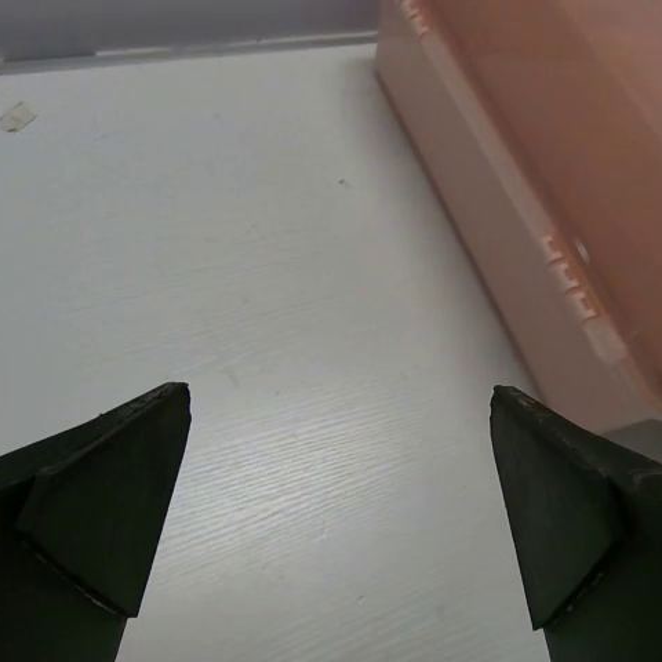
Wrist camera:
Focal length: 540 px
Q1. Do you know how far the fingertips are from the pink toolbox at pixel (613,145)?
A1. Close to 21.7cm.

